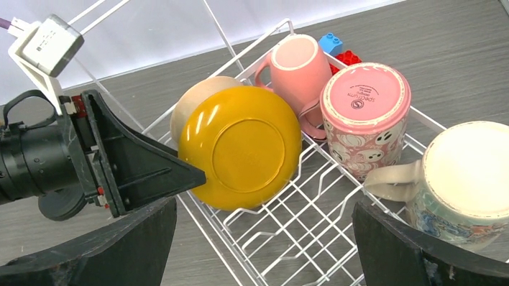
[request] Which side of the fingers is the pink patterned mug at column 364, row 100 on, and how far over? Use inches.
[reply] 3.8 inches to the right
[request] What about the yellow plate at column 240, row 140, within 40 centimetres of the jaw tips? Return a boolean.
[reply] true
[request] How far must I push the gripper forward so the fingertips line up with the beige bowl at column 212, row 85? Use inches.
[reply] 8.4 inches
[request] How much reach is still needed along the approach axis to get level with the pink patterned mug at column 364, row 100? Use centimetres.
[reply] 16.2 centimetres
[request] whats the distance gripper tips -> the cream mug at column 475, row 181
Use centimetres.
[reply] 16.0 centimetres
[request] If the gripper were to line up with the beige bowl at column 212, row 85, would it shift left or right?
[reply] left
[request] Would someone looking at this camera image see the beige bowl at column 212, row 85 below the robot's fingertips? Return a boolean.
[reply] false
